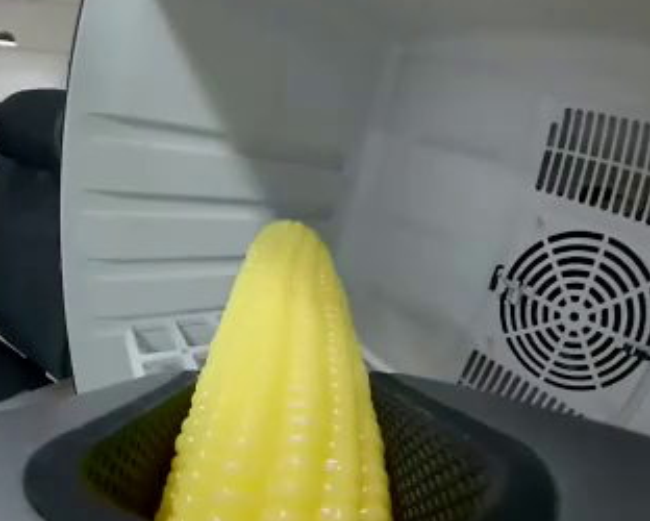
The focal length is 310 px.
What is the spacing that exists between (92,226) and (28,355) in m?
0.757

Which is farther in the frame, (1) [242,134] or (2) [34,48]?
(2) [34,48]

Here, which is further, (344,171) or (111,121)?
(344,171)

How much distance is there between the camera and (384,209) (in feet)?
0.799

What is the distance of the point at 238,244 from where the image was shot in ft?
0.691

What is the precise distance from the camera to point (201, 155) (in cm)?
16.8

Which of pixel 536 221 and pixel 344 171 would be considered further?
pixel 344 171

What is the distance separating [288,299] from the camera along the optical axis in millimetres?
96

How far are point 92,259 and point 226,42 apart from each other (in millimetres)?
148

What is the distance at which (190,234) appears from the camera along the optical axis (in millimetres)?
186

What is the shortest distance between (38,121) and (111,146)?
0.579m

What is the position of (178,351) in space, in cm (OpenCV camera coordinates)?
(-8.5, 5.6, 17.3)

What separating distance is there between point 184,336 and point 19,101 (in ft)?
2.470

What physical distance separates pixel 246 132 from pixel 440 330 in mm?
184

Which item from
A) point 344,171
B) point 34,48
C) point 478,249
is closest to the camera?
point 478,249

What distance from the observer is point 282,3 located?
146 millimetres

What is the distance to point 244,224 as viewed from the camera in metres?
0.207

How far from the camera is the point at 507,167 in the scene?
0.567ft

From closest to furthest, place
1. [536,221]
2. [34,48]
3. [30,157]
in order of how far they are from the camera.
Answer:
[536,221] → [30,157] → [34,48]

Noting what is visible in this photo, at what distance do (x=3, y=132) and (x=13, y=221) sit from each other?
0.214 meters

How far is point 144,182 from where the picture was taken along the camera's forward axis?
15.5cm

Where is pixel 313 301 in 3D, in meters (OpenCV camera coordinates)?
(-0.003, 0.013, 0.098)

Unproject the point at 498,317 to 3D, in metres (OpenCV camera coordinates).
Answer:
(0.106, 0.037, 0.184)
